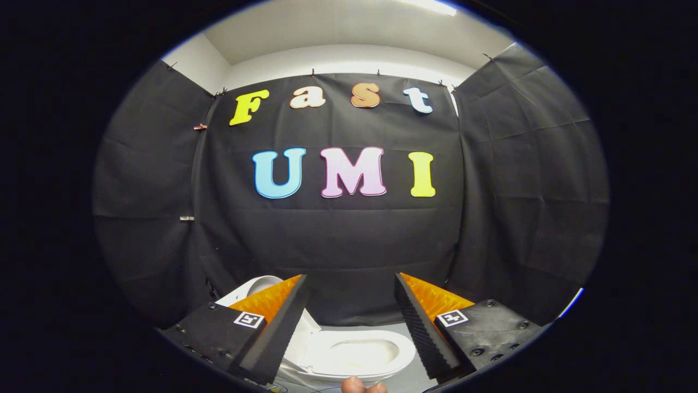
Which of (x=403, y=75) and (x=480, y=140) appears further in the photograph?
(x=403, y=75)

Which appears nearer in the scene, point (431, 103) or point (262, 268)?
point (262, 268)

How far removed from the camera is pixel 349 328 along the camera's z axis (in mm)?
945

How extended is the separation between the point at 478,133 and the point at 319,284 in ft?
4.83

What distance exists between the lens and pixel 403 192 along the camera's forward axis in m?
0.98

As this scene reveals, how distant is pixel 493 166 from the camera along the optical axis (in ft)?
2.59

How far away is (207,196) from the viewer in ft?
2.95

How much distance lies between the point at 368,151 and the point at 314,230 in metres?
0.59

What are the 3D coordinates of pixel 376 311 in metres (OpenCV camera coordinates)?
(0.151, 0.814, 0.972)

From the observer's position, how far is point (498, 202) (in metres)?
0.76

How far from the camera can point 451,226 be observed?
39.72 inches

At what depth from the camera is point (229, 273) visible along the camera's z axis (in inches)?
36.01

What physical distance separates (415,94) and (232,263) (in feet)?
6.09

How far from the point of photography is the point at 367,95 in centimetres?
101.0

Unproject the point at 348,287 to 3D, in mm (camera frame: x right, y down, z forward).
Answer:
(-32, 568, 945)

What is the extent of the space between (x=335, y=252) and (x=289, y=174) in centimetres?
55.7

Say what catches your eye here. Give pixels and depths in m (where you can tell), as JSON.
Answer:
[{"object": "toilet", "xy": [357, 354]}, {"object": "black cloth wall", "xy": [338, 240], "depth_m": 0.943}]

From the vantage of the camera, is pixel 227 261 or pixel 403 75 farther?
pixel 403 75
